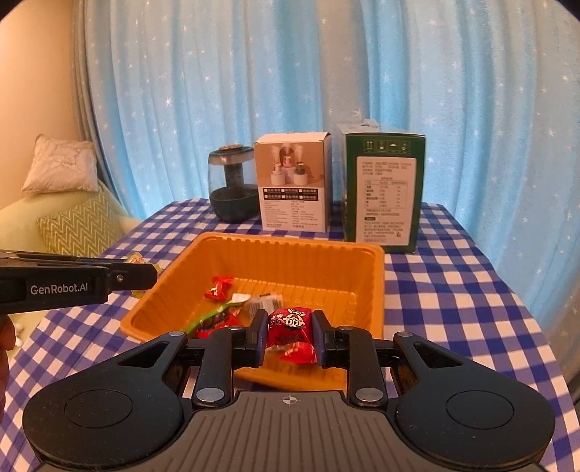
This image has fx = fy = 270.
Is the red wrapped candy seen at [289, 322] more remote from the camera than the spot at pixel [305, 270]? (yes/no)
No.
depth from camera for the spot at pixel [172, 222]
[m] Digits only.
0.639
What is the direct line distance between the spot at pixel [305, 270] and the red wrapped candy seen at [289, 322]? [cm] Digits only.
24.1
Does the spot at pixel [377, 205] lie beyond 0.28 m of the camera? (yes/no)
Yes.
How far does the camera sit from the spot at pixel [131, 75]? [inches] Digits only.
34.6
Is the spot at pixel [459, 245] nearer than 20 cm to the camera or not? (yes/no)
No.
